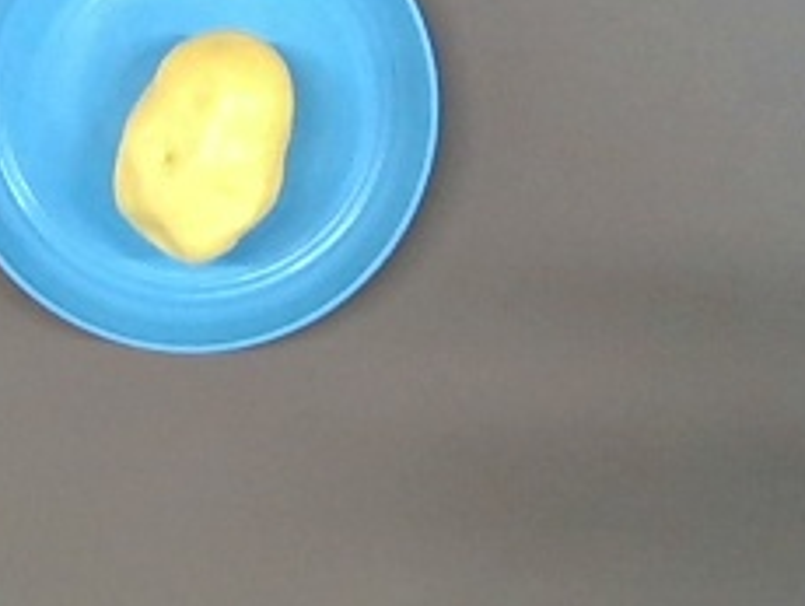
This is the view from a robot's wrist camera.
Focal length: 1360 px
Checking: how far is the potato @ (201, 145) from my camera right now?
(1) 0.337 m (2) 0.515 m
2
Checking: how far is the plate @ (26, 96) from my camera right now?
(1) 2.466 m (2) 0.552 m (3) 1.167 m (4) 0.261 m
2
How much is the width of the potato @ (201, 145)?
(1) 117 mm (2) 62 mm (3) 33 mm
2
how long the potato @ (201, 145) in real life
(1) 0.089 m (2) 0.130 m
1
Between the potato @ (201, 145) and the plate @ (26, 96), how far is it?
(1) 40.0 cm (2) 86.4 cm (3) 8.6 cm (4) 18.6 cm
3
